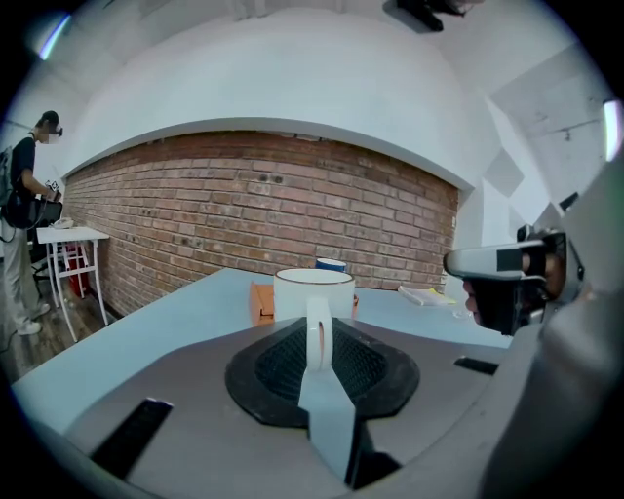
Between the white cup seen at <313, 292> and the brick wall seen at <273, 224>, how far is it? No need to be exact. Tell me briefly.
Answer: Looks like 580 mm.
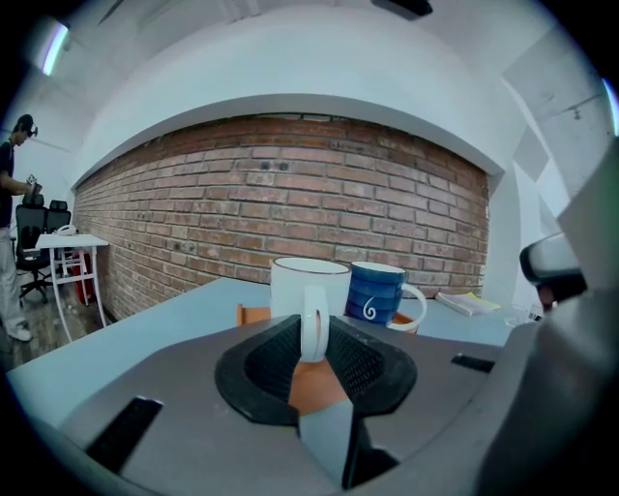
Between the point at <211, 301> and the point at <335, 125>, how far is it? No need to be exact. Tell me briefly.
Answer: Looks like 732 mm.
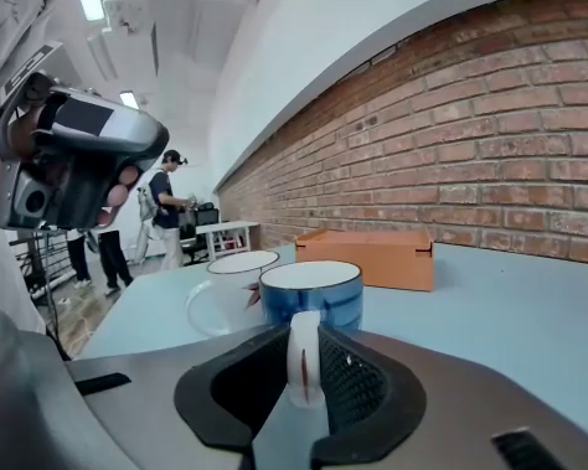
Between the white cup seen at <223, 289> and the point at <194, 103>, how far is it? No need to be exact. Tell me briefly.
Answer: Looks like 4221 mm.
